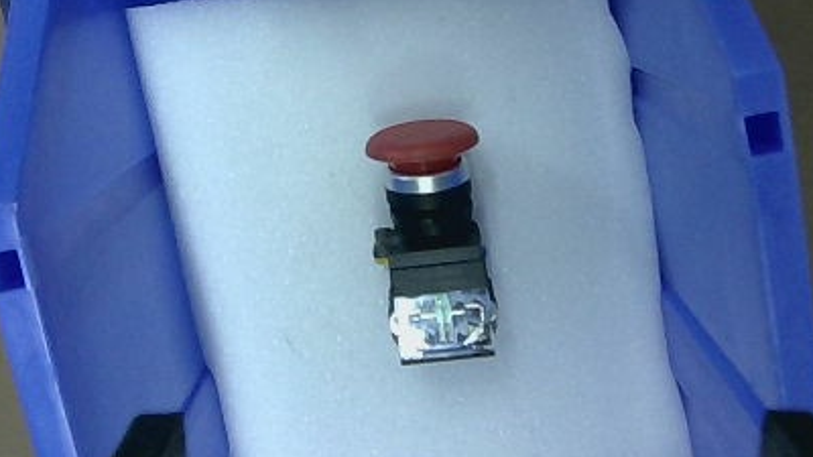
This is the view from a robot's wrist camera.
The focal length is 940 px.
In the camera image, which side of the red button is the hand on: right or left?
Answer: Right.
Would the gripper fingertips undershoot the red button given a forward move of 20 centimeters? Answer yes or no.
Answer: No.
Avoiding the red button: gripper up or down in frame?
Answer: Down.
